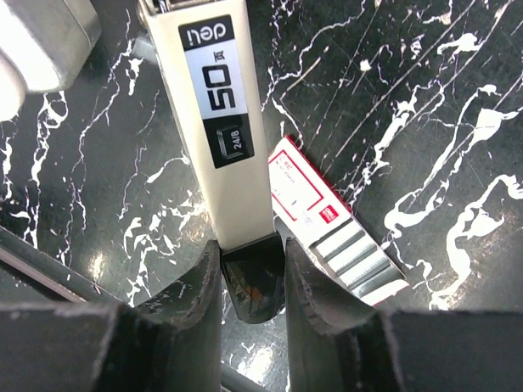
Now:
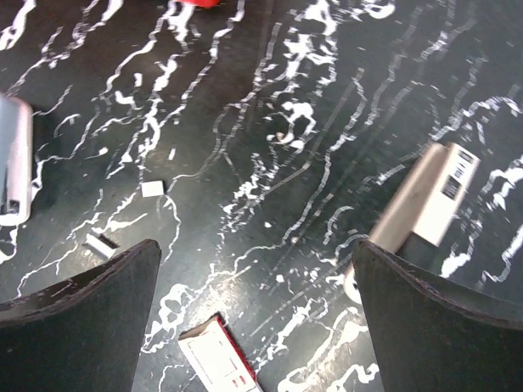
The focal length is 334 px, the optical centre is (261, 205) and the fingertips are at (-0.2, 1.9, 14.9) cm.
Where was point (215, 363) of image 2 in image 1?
[293, 193]
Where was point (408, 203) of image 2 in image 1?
out of view
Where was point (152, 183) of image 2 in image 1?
out of view
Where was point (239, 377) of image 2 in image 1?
[328, 207]
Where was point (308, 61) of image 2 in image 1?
out of view
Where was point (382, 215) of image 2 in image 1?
out of view
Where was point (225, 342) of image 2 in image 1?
[302, 164]
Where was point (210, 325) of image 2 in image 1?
[279, 145]
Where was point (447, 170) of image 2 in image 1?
out of view
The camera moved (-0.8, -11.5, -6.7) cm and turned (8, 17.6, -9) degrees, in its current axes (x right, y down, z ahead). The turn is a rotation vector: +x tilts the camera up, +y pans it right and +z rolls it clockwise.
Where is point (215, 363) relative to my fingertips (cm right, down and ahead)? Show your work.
Match in image 1: (293, 193)
Lens distortion: small
Corrected for the turn = (293, 193) rotated by (-8, -17.6, 9) degrees = (187, 237)
Disparity in y = 237 − 363 = -126 px
Pixels from centre = 237 − 205 = 32 px
Depth = (focal length × move down − pixels from centre × move ahead) ÷ disparity = (334 × (-11.5) − 32 × (-6.7)) ÷ (-126) = (-3841 − (-214.4)) ÷ (-126) = -3626.6 ÷ (-126) = 28.8 cm
Right of the camera ≈ -4.0 cm
Down from the camera ≈ 13.8 cm
Offset = (right, down, depth) − fingertips = (-4.0, 13.8, 28.8) − (-0.2, 1.9, 14.9) = (-3.8, 11.9, 13.9) cm
If I closed now, would that point be between the fingertips? no
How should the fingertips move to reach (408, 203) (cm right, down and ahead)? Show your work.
Match in image 1: out of view, so can't triangulate
Depth ≈ 27.9 cm
Right of the camera = (x − centre x) × depth ÷ focal length = (408 − 261) × 27.9 ÷ 334 = 12.3 cm
Down from the camera = (y − centre y) × depth ÷ focal length = (203 − 205) × 27.9 ÷ 334 = -0.2 cm
Offset = (right, down, depth) − fingertips = (12.3, -0.2, 27.9) − (-0.2, 1.9, 14.9) = (12.5, -2.1, 13.0) cm
If I closed now, would that point be between the fingertips? no
